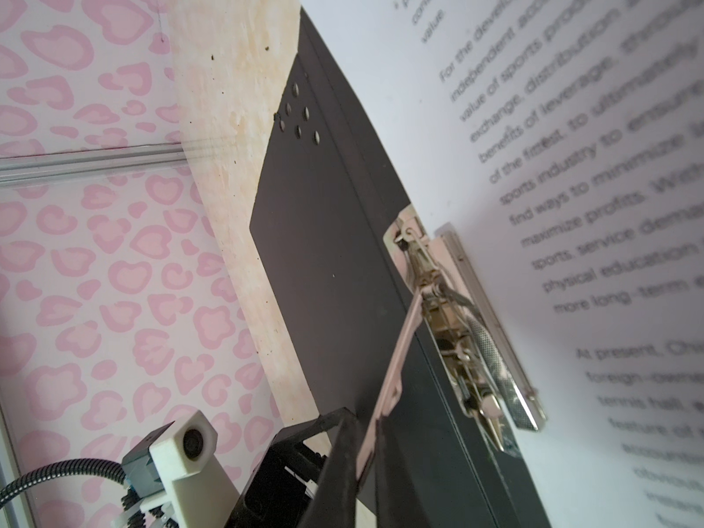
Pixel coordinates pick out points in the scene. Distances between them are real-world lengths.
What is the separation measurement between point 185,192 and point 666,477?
31.98 inches

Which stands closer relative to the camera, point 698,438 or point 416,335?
point 698,438

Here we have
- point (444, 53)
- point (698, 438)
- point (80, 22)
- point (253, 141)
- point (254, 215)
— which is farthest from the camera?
point (80, 22)

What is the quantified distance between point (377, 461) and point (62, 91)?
690 millimetres

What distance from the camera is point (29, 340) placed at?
1.773 ft

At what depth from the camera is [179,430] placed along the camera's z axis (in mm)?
201

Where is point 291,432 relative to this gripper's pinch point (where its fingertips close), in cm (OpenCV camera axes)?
(-5.5, 8.6, 16.3)

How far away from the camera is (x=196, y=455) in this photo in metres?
0.207

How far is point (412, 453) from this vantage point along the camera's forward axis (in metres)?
0.179

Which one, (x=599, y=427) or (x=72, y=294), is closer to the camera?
(x=599, y=427)

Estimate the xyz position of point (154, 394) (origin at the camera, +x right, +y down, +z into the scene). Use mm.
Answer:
(-385, 240, 593)

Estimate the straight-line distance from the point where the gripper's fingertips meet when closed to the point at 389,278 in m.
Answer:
0.071

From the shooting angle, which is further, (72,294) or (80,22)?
(72,294)

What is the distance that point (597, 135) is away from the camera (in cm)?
6.1

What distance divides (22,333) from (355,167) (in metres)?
0.716

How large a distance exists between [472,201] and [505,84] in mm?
30

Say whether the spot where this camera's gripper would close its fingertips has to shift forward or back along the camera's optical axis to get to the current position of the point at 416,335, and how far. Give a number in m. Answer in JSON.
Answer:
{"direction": "forward", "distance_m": 0.047}

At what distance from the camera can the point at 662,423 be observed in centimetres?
6.6

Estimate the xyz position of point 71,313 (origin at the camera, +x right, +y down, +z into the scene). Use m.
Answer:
(-0.522, 0.087, 0.571)

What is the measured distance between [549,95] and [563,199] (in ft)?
0.074

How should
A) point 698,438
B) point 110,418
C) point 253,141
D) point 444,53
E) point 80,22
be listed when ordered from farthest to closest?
point 110,418, point 80,22, point 253,141, point 444,53, point 698,438

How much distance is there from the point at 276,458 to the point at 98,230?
24.32 inches

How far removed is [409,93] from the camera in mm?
98

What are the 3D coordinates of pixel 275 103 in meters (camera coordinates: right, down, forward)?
(-0.052, -0.104, 0.207)

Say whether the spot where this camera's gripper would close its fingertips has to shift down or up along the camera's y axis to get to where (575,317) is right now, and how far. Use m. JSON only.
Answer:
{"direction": "up", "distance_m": 0.038}

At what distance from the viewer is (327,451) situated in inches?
13.74

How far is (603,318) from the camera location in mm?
70
